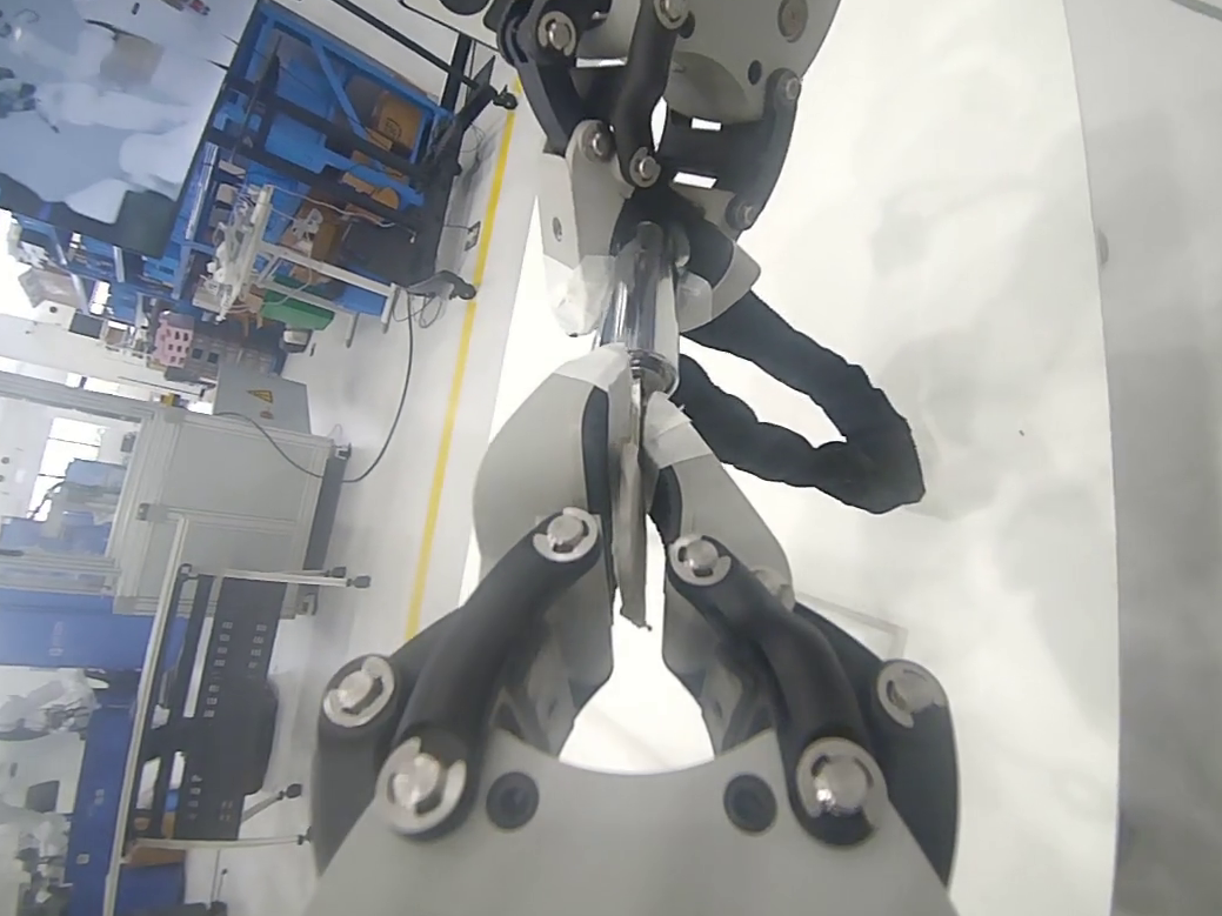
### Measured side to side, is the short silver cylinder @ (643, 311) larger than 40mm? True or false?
False

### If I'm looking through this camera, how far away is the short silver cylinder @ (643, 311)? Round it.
0.14m from the camera.

